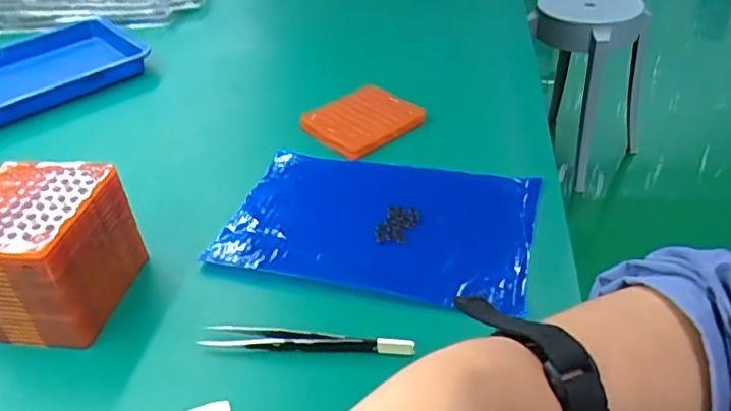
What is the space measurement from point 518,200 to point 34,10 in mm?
730

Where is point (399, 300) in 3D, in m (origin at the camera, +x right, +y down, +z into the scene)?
(0.022, 0.060, 0.370)

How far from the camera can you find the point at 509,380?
0.218m

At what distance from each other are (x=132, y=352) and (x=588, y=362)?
0.269 m

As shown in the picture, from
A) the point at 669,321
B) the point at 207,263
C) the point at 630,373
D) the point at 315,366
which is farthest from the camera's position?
the point at 207,263

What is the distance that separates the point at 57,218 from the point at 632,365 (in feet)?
1.030

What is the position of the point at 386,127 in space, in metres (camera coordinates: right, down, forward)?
(0.019, -0.070, 0.525)

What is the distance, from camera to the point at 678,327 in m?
0.270

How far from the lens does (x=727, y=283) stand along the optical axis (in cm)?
28.3

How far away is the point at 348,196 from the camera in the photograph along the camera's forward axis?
18.14 inches

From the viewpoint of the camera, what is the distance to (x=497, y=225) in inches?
16.63

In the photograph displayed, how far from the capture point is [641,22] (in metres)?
1.437

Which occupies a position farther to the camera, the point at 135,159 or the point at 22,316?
the point at 135,159

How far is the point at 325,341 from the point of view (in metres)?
0.343

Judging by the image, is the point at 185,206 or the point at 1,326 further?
the point at 185,206

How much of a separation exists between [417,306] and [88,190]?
21.8 cm

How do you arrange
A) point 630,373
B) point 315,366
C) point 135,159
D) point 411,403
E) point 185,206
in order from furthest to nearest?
1. point 135,159
2. point 185,206
3. point 315,366
4. point 630,373
5. point 411,403

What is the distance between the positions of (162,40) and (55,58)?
132 mm

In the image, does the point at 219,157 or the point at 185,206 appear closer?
the point at 185,206

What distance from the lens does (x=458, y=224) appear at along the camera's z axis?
43.1 cm

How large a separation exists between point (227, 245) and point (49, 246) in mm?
126

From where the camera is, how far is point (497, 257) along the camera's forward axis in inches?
15.68

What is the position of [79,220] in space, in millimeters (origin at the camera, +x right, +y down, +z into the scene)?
(-171, 9, 349)
